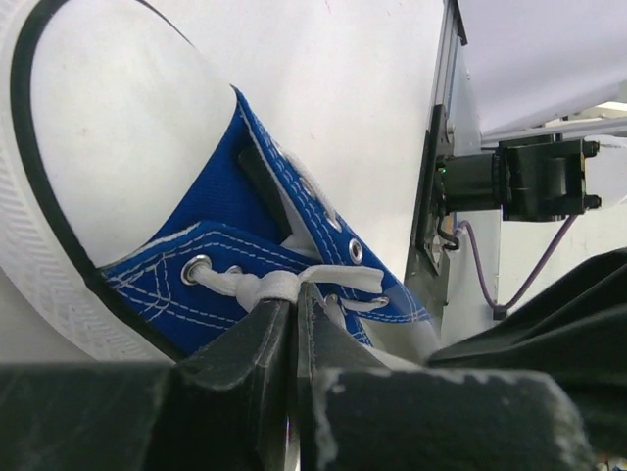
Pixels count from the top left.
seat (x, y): not in the image
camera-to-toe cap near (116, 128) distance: 0.095 m
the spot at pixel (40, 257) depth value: 0.093 m
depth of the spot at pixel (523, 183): 0.397 m
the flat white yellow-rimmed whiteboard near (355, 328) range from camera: no flat white yellow-rimmed whiteboard in view
